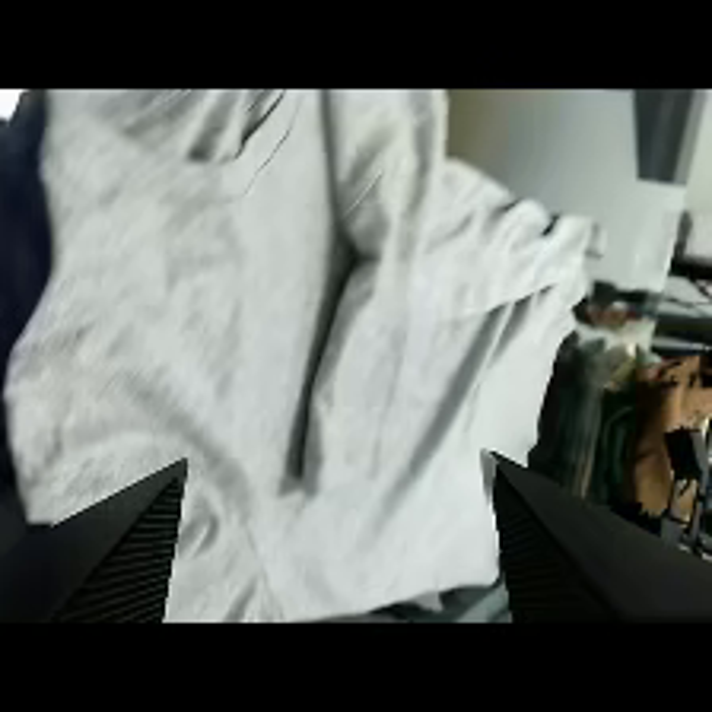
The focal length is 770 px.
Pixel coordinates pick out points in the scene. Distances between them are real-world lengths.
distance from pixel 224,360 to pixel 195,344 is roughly 2.2 centimeters
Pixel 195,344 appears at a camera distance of 32.3 centimeters.
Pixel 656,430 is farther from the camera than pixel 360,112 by 62.9 centimeters.
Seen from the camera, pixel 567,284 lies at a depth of 74.9 centimeters.
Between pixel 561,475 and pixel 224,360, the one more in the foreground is pixel 224,360.
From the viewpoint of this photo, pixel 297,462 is 41.3 centimeters away.
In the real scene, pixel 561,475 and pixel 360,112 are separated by 76.1 centimeters, point to point.
